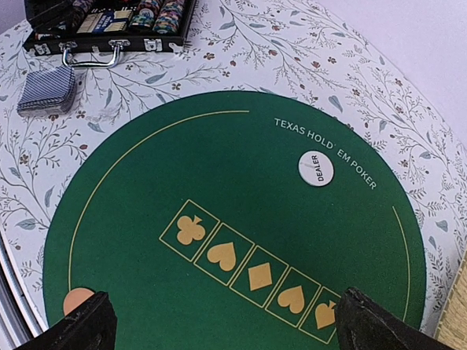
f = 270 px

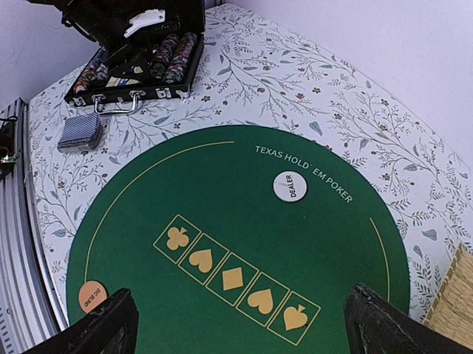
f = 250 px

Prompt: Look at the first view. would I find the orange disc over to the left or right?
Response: left

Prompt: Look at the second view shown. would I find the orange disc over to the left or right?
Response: left

